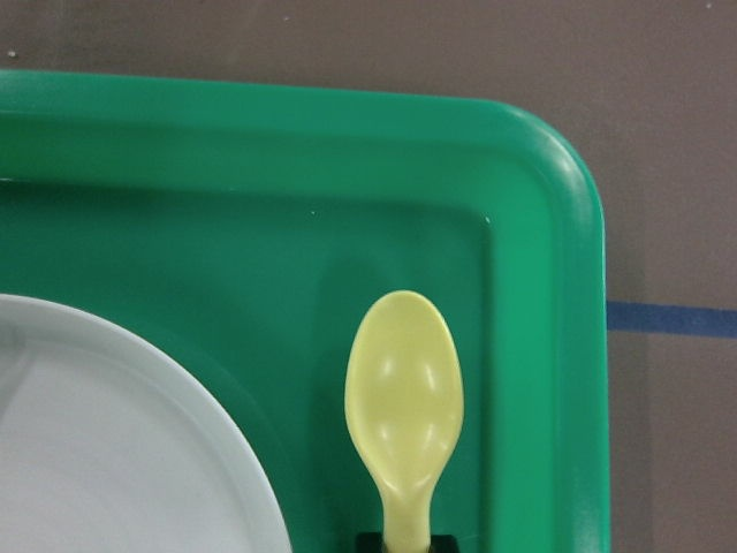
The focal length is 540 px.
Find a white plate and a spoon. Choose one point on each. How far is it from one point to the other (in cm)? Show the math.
White plate: pixel (123, 457), depth ≈ 15.9 cm
Spoon: pixel (403, 380), depth ≈ 15.1 cm
Offset across the image ≈ 8.6 cm
Depth offset = 15.9 − 15.1 = 0.8 cm
Distance = √(offset across the image² + depth offset²) = √(8.6² + 0.8²) = 8.6 cm
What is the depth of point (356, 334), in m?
0.173
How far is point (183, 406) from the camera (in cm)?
15.8
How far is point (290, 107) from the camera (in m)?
0.148
